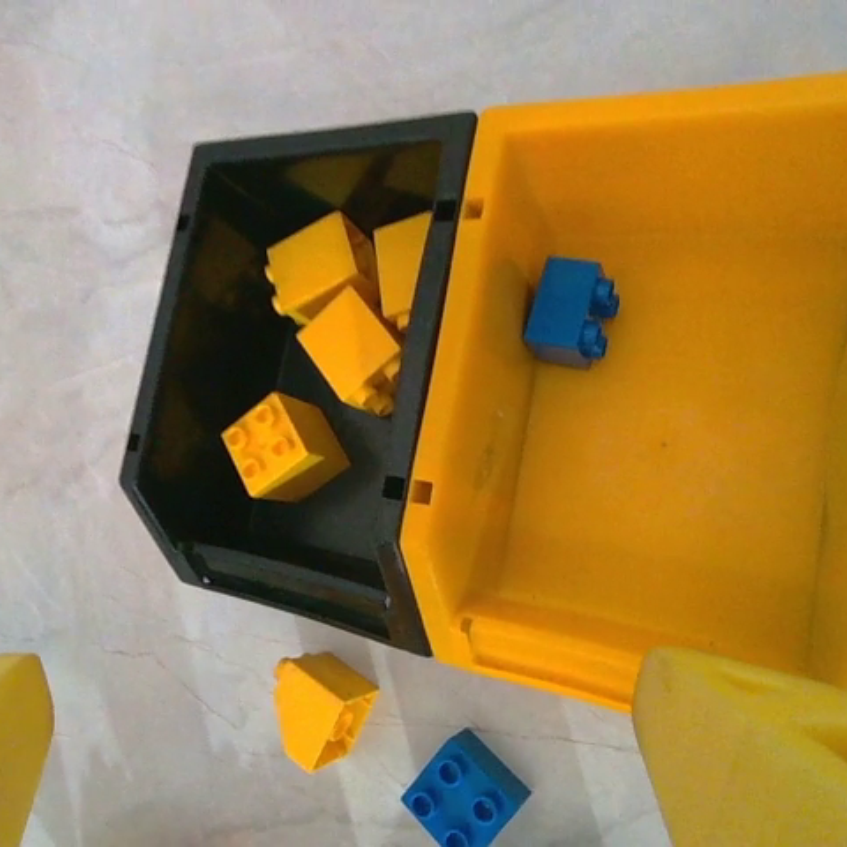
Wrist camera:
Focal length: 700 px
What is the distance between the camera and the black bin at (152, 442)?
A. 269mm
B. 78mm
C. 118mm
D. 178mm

A

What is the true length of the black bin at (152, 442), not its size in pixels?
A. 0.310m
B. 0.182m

B

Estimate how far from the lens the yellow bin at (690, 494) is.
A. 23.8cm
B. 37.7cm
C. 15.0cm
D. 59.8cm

A

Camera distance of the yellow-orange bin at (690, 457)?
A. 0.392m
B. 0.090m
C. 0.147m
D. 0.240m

D

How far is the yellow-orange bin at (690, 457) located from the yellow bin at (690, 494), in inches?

0.5in.

